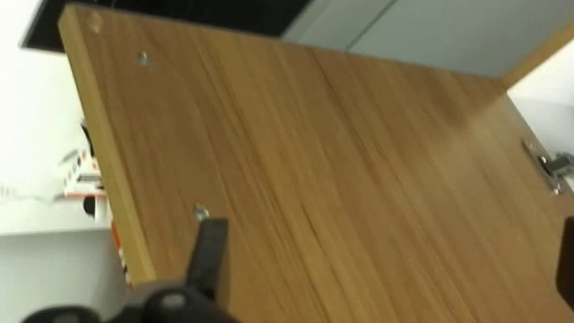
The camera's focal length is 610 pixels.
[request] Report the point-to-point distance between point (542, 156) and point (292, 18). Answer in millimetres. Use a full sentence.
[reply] The distance of point (542, 156) from point (292, 18) is about 695 mm.
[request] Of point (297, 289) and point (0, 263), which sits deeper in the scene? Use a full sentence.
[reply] Measured from the camera, the farther of point (297, 289) and point (0, 263) is point (0, 263).
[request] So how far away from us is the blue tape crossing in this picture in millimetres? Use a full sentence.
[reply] I'd need a view that shows the blue tape crossing, and this one doesn't.
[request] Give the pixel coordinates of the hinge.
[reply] (566, 169)
